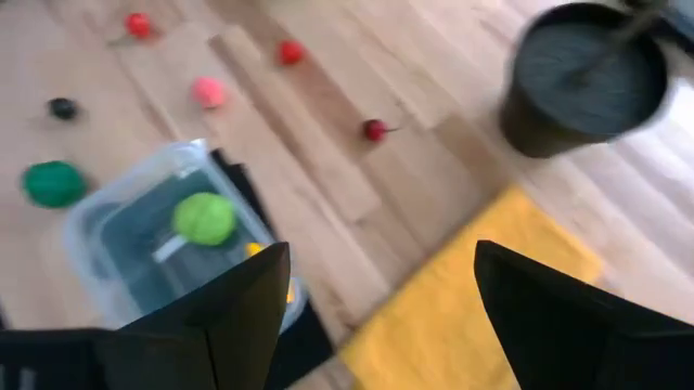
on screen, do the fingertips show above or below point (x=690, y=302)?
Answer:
Above
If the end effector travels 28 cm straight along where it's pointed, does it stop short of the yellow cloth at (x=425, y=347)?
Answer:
No
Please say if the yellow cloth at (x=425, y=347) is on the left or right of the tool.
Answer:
Right
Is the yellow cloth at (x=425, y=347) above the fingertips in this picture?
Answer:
No
